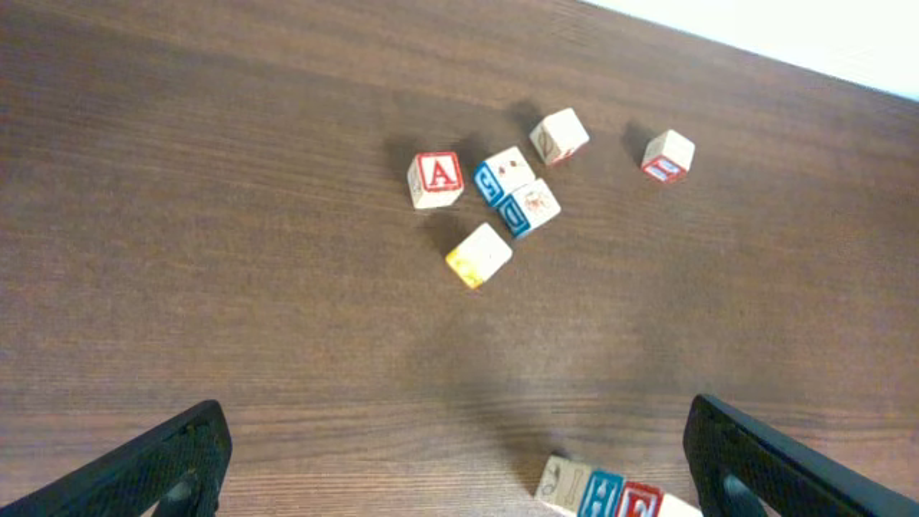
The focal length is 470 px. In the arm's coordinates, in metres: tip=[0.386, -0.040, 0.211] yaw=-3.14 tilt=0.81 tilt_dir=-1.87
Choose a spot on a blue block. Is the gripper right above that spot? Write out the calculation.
Blue block: at (509, 208)
Where the gripper would land: (352, 412)
Offset right in the image ~ 0.105 m
Offset up in the image ~ 0.150 m
Image right, in the arm's axes = (cos(yaw), sin(yaw)) = (cos(-3.14), sin(-3.14)) = (-1.000, -0.002)
Image up, in the arm's axes = (-sin(yaw), cos(yaw)) = (0.002, -1.000)
Move = offset right * image right + offset up * image up = 0.105 * (-1.000, -0.002) + 0.150 * (0.002, -1.000) = (-0.105, -0.150) m
Target = tip + move = (0.386, -0.040) + (-0.105, -0.150) = (0.281, -0.190) m
Length of the move = sqrt((-0.105)**2 + (-0.150)**2) = 0.183 m
Lined up (within 0.02 m)? 0.183 >= 0.02, so no
